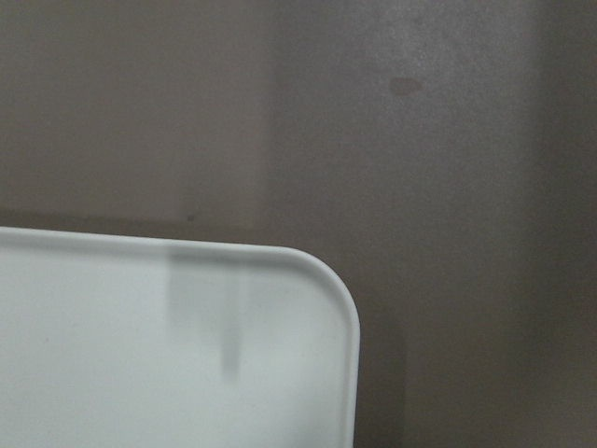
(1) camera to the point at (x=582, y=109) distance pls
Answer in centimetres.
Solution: The range from the camera to the point at (x=582, y=109) is 17.5 centimetres.
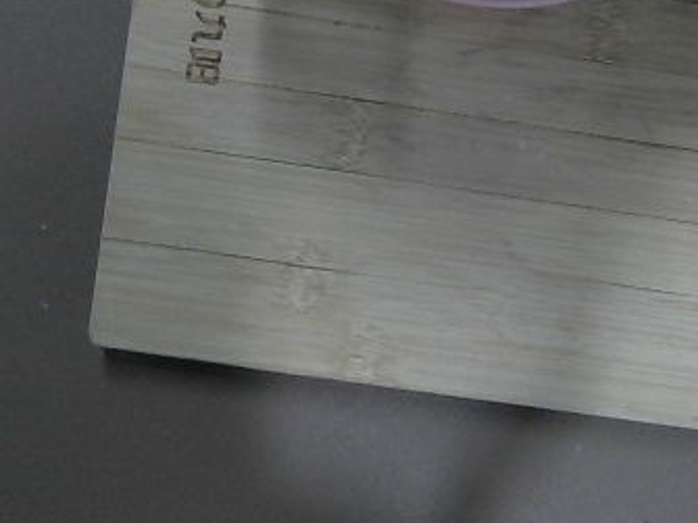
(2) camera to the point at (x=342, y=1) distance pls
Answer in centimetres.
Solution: The range from the camera to the point at (x=342, y=1) is 29.2 centimetres.
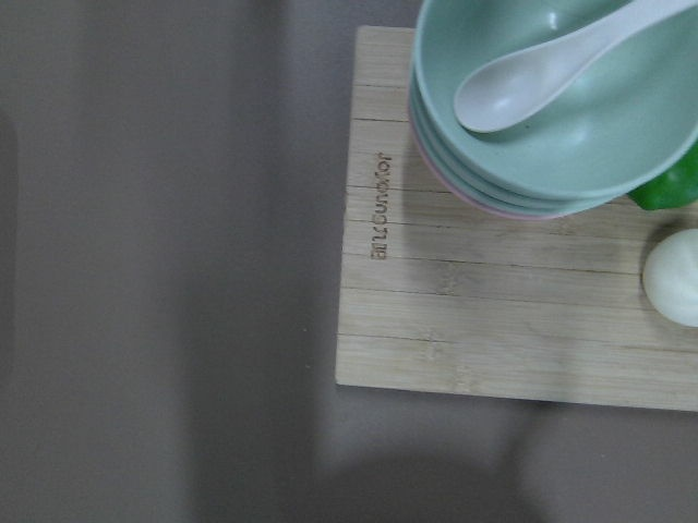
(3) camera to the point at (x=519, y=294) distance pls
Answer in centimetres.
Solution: The range from the camera to the point at (x=519, y=294) is 33.0 centimetres.
